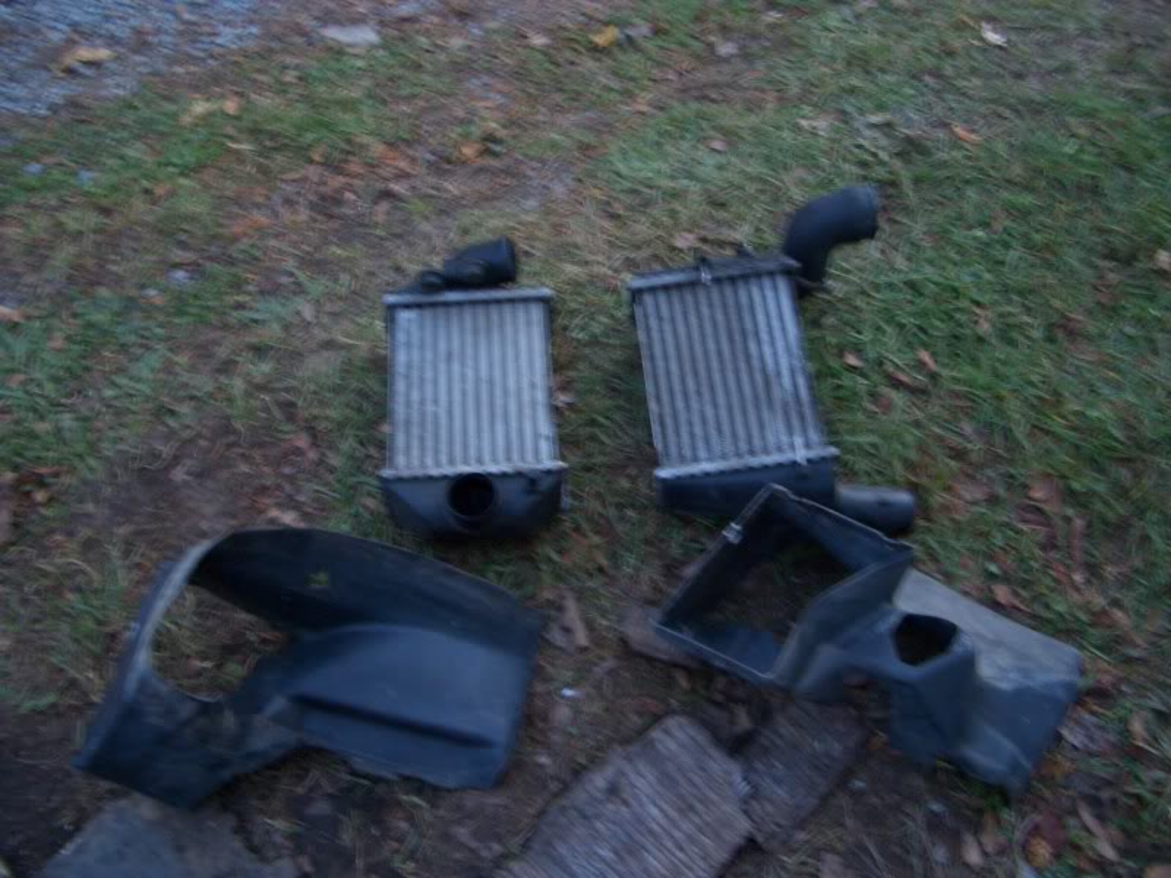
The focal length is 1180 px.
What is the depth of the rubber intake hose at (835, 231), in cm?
154.9
